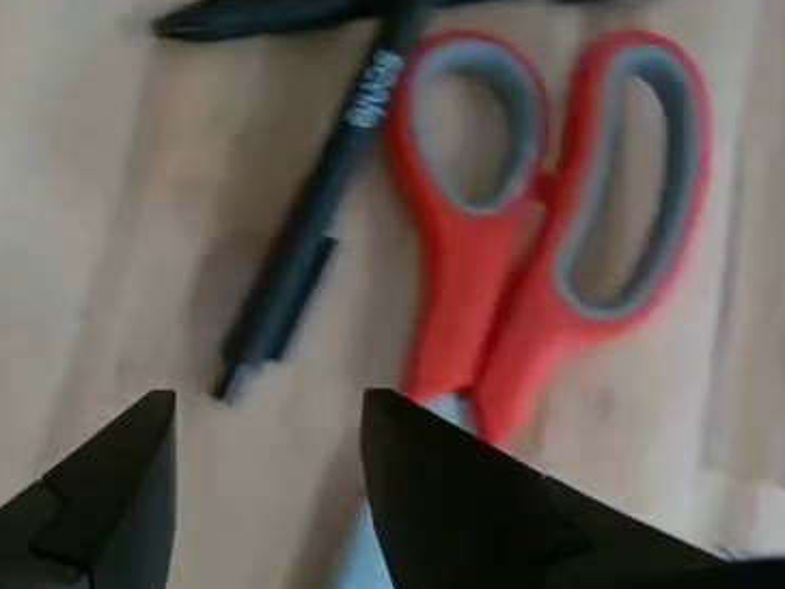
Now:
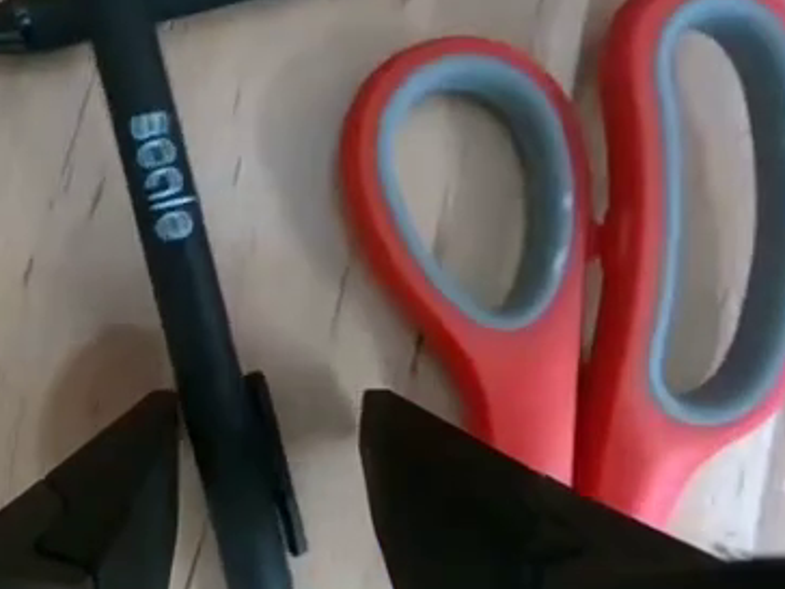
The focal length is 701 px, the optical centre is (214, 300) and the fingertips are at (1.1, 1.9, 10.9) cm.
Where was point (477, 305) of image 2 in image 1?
[459, 196]
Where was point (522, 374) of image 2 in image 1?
[474, 247]
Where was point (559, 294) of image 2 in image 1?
[513, 205]
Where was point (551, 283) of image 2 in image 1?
[509, 193]
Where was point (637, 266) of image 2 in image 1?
[574, 200]
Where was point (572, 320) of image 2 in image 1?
[516, 230]
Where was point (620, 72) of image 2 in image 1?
[584, 85]
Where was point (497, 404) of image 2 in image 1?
[449, 257]
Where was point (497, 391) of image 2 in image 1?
[452, 250]
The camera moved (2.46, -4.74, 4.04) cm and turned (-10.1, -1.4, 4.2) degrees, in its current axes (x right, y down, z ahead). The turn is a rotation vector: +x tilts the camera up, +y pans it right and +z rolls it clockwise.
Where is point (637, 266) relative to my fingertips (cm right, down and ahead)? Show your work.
Same point in image 1: (574, 200)
Lens distortion: small
Without the rotation = (574, 200) rotated by (10.1, 1.4, -4.2) degrees = (600, 38)
Shift in y = 38 - 266 = -228 px
Pixels from centre = 38 - 300 = -262 px
Depth = (focal length * move down - pixels from centre * move ahead) / shift = (701 * (-4.74) - (-262) * 4.04) / (-228) = (-3322.74 - (-1058.48)) / (-228) = -2264.26 / (-228) = 9.9 cm
Right of the camera = (x - centre x) * depth / focal length = (637 - 214) * 9.9 / 701 = 6.0 cm
Down from the camera = (y - centre y) * depth / focal length = (266 - 300) * 9.9 / 701 = -0.5 cm
Offset = (right, down, depth) - fingertips = (6.0, -0.5, 9.9) - (1.1, 1.9, 10.9) = (4.9, -2.4, -1.0) cm
Between the fingers? no
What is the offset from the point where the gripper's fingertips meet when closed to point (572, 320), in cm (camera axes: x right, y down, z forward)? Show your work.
Same point in image 1: (516, 230)
Lens distortion: small
Without the rotation = (516, 230) rotated by (10.1, 1.4, -4.2) degrees = (537, 76)
Shift in y = 76 - 320 = -244 px
Pixels from centre = 76 - 300 = -224 px
Depth = (focal length * move down - pixels from centre * move ahead) / shift = (701 * (-4.74) - (-224) * 4.04) / (-244) = (-3322.74 - (-904.96)) / (-244) = -2417.78 / (-244) = 9.9 cm
Right of the camera = (x - centre x) * depth / focal length = (572 - 214) * 9.9 / 701 = 5.1 cm
Down from the camera = (y - centre y) * depth / focal length = (320 - 300) * 9.9 / 701 = 0.3 cm
Offset = (right, down, depth) - fingertips = (5.1, 0.3, 9.9) - (1.1, 1.9, 10.9) = (4.0, -1.6, -1.0) cm
Between the fingers? no
